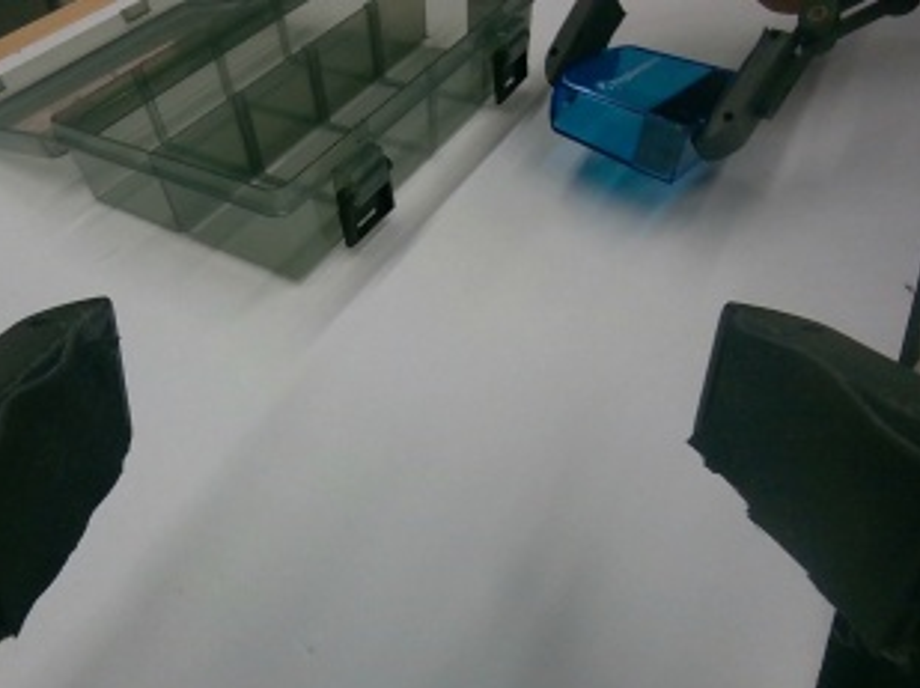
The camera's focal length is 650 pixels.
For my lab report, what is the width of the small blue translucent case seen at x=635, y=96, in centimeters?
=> Close to 5.6 cm.
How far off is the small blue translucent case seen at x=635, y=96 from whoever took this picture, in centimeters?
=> Around 23.4 cm.
